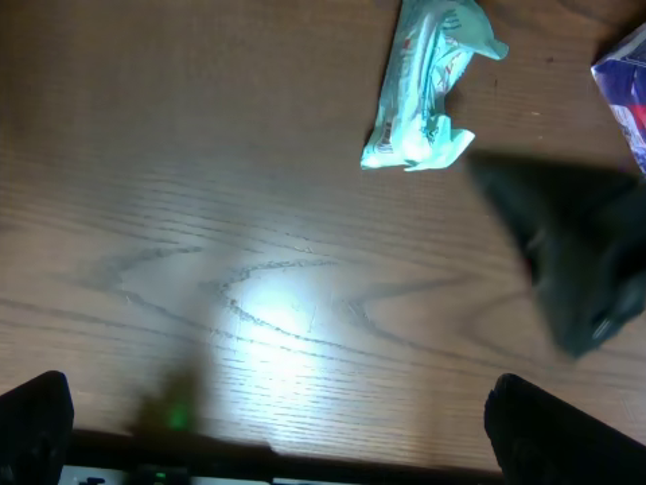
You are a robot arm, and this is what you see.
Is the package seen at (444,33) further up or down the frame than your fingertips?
The package seen at (444,33) is further up in the frame.
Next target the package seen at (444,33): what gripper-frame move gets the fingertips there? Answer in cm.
9.5 centimeters right, 7.1 centimeters up and 20.3 centimeters forward from the fingertips.
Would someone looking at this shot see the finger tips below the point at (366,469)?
No.
